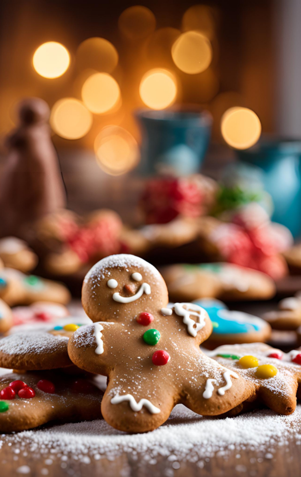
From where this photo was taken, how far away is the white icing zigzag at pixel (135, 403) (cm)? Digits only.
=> 47.6
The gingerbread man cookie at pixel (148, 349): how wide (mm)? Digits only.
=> 109
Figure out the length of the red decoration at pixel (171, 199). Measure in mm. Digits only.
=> 58
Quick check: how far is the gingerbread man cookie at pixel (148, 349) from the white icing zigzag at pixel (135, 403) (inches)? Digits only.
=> 1.4
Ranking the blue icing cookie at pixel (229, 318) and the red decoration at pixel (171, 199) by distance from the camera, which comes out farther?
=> red decoration
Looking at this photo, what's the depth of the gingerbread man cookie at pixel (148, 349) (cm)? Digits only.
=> 49.8
